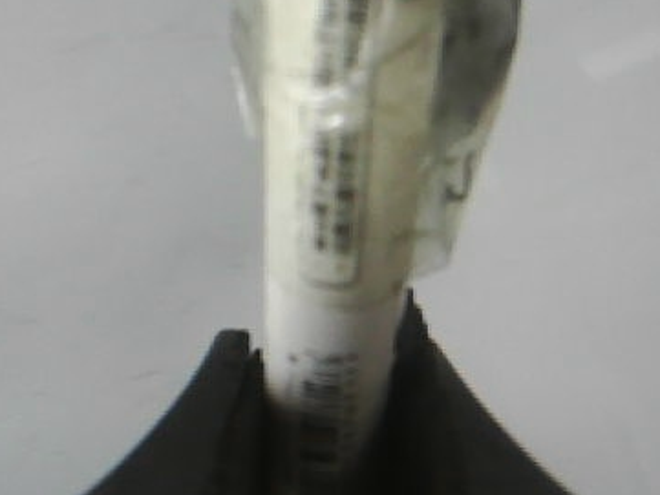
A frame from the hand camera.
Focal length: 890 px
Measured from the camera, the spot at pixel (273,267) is 4 inches away.
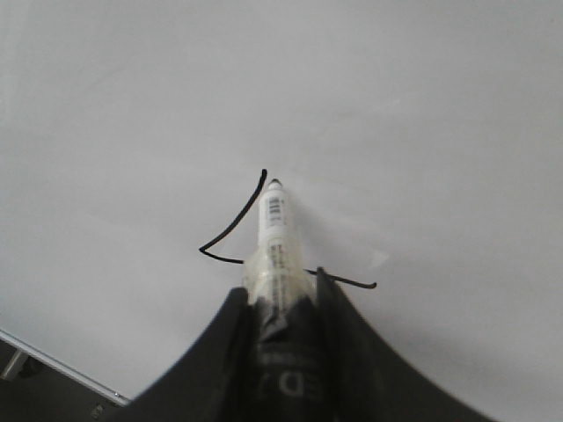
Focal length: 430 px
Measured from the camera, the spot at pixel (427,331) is 9 inches away.
